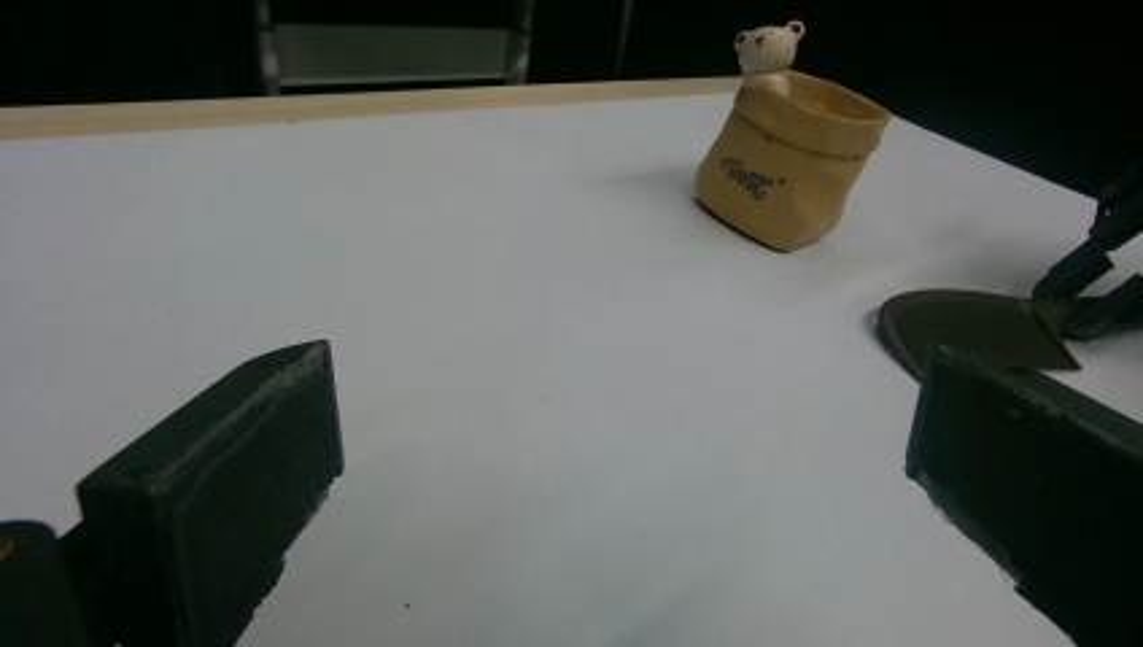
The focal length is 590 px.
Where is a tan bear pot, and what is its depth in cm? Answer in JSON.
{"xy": [783, 163], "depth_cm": 30.0}
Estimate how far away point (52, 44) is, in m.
1.10
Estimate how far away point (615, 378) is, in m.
0.23
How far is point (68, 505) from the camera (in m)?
0.15
